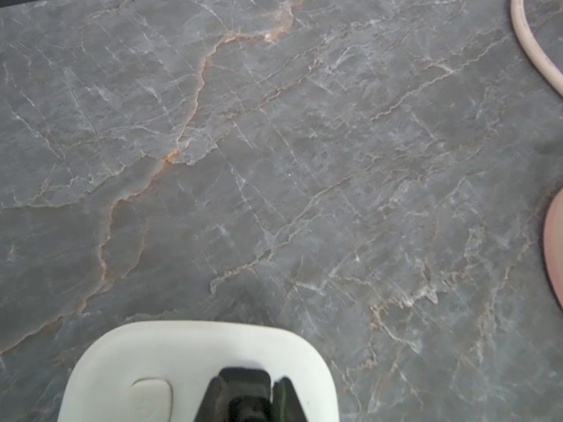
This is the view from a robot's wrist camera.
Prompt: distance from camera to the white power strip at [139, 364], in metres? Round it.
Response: That's 0.11 m.

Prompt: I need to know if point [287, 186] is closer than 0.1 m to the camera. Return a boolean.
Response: False

